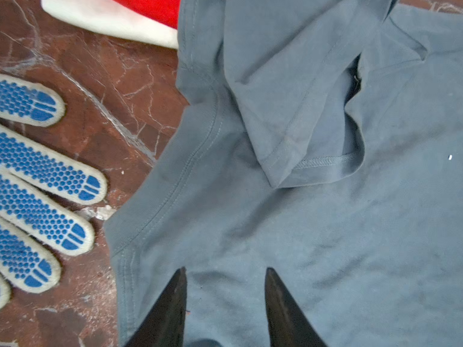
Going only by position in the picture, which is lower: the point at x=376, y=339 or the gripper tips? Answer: The point at x=376, y=339
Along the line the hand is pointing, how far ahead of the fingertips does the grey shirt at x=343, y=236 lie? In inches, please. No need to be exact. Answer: Roughly 3 inches
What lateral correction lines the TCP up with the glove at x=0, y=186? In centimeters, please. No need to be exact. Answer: 17 centimeters to the left
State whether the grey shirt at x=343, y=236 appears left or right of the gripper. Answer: Right
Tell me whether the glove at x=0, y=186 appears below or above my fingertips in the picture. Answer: Above
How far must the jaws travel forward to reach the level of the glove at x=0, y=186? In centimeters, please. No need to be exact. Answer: Roughly 7 centimeters
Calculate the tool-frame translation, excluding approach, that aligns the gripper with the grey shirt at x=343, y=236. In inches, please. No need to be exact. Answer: 4 inches to the right, 2 inches down
